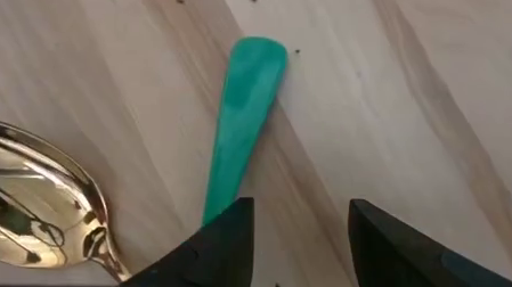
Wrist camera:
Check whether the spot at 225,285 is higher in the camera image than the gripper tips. no
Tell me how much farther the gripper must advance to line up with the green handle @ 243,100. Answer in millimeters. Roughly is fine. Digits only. 14
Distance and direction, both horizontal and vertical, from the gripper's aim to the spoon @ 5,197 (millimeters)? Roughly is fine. left by 87, then up by 4
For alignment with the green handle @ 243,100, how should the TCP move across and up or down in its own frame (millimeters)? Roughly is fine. left by 18, then up by 30
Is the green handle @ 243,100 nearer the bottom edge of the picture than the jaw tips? no
